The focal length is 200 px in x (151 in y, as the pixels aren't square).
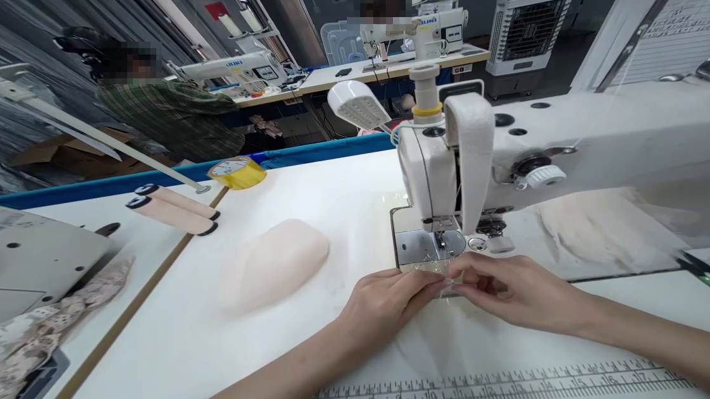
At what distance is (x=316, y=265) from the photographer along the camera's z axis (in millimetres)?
296

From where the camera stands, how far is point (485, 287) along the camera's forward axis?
19.0cm

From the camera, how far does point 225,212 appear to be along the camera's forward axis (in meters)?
0.490

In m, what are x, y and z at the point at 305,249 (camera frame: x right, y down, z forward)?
(-0.063, 0.090, 0.293)

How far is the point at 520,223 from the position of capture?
247 millimetres

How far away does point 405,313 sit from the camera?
0.179 m

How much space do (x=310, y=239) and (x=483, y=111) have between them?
28.5cm

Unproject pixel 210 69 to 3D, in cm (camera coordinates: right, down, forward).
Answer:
(-72.1, -89.1, 126.4)

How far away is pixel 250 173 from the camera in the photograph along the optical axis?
517 mm

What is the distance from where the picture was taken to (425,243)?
10.77 inches

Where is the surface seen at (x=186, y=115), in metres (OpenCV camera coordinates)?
(-0.751, -0.511, 1.146)

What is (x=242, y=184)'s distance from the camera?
0.532m

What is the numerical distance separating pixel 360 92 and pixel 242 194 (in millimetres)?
478

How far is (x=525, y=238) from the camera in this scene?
230mm
